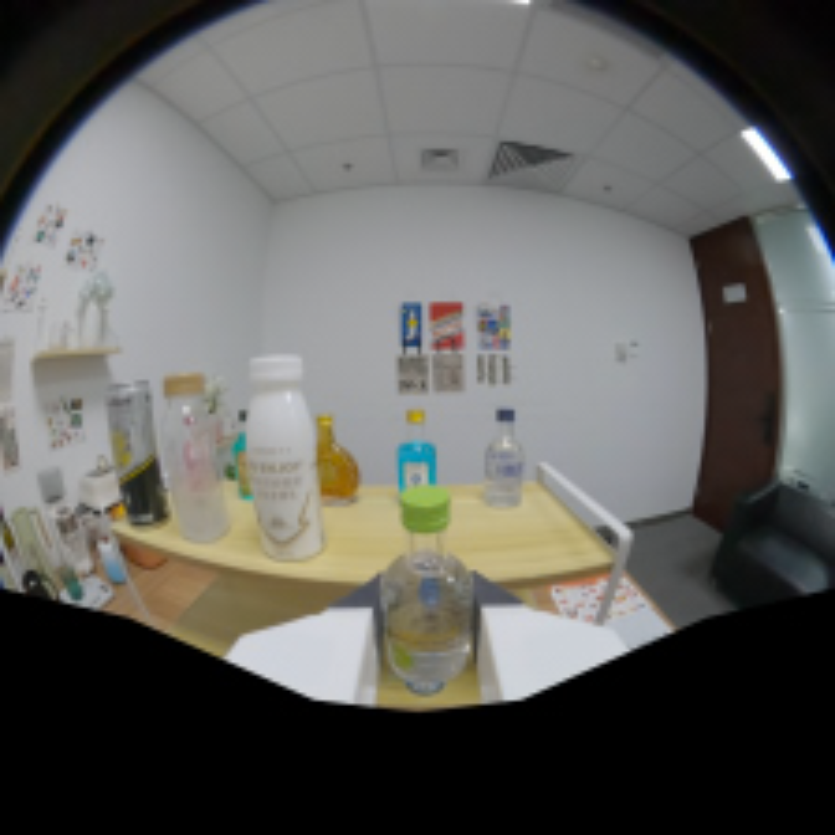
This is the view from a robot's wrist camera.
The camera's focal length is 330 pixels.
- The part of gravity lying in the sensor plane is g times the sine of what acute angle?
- Approximately 81°
